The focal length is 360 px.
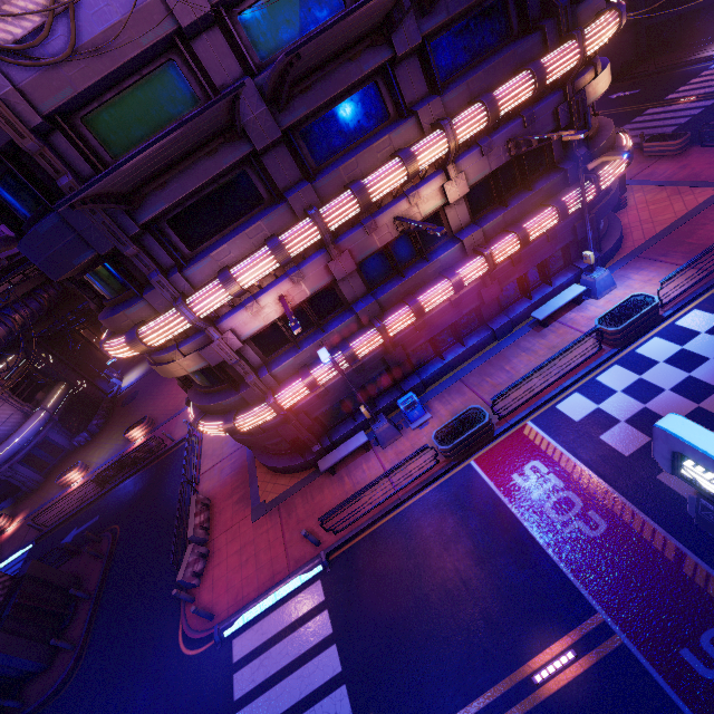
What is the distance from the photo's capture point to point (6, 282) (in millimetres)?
13914

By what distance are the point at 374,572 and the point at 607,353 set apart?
1176cm

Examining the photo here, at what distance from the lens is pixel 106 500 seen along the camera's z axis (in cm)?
2419

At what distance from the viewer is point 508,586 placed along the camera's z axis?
10.0m

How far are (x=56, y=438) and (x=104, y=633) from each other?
23492 mm

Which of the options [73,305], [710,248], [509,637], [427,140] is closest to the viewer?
[509,637]

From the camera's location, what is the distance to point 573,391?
13.4 meters

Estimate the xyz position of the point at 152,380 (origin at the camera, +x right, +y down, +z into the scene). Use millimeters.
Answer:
(-21074, 2469, 36750)

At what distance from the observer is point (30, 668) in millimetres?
15461

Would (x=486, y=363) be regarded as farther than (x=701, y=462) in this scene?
Yes

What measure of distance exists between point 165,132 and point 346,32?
217 inches

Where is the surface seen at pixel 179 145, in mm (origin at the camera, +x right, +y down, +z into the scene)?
(-4303, -5112, 8633)

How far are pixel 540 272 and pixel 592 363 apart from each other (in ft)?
17.2

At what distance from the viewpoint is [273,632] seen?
12.3 metres

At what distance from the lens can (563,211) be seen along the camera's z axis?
545 inches

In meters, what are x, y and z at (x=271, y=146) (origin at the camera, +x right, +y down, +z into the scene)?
(-2.61, -6.43, 10.91)

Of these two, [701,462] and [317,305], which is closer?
[701,462]

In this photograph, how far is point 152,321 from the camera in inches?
444

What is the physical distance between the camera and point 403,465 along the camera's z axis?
13.1m

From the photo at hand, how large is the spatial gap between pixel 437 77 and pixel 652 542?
14.8 metres

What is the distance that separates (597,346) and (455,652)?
459 inches

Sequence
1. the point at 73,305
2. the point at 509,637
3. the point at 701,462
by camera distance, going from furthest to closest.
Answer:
the point at 73,305 → the point at 509,637 → the point at 701,462

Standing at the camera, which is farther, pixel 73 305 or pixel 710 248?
pixel 73 305
